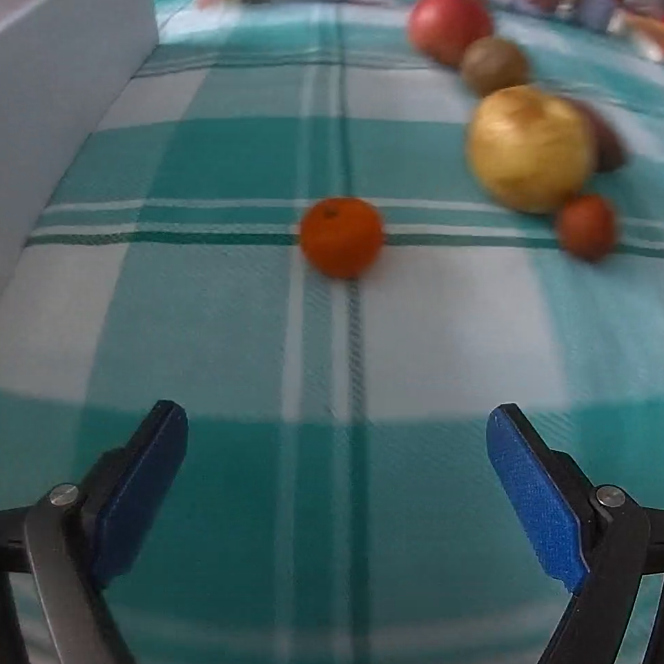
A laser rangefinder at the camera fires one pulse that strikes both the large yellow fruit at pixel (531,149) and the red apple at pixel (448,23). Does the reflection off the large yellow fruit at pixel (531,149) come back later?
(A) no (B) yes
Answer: (A)
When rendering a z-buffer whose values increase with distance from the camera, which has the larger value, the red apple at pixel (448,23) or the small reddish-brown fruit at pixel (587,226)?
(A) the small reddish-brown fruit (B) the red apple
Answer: (B)
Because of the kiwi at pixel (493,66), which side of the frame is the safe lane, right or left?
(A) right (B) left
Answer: (B)
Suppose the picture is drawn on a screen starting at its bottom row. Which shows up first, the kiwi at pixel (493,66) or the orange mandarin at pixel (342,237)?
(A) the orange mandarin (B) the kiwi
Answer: (A)
